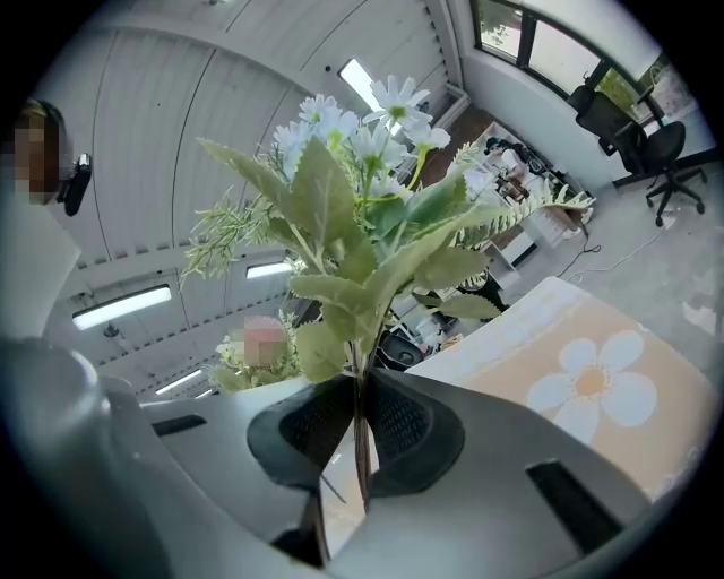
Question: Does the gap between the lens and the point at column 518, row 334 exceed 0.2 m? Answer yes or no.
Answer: Yes

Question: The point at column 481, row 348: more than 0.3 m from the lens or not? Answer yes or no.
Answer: Yes

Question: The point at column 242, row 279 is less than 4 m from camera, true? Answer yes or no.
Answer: Yes

